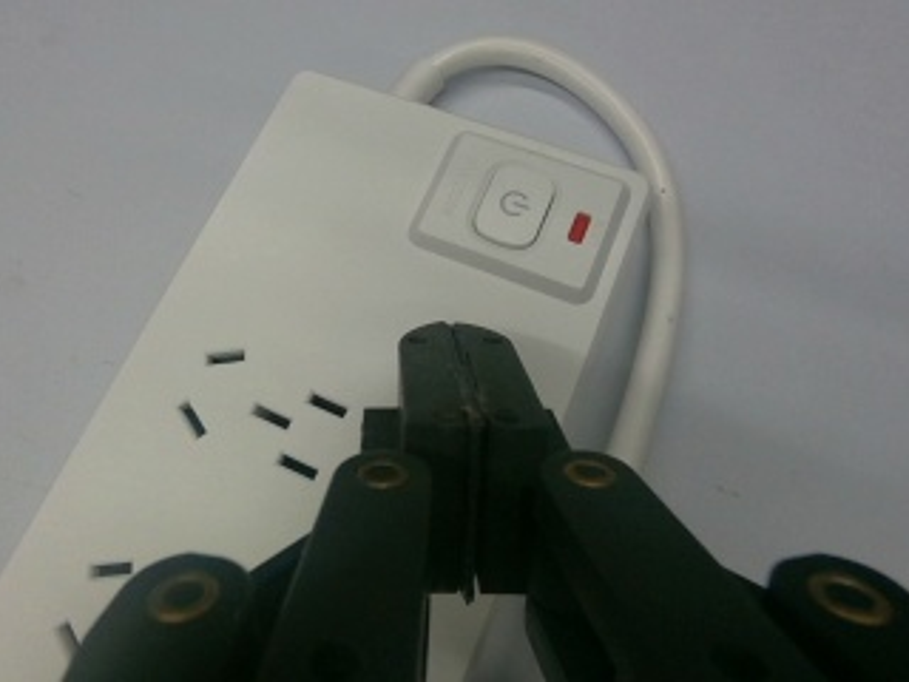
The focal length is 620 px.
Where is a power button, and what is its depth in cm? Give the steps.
Pixel: (515, 200)
Edges: (483, 194), (544, 218)
Size in the image = sqrt((544 - 483)^2 + (218 - 194)^2) = 66 px
Actual size: about 1.3 cm
Distance from the camera = focal length * actual size / size in the image = 620 * 1.3 / 66 = 12.2 cm
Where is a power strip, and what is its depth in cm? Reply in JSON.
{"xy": [404, 220], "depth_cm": 12.7}
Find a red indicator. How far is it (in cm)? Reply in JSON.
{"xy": [580, 228], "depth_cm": 12.1}
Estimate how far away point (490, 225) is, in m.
0.123
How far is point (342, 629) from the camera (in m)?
0.051
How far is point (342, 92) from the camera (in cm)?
13.9
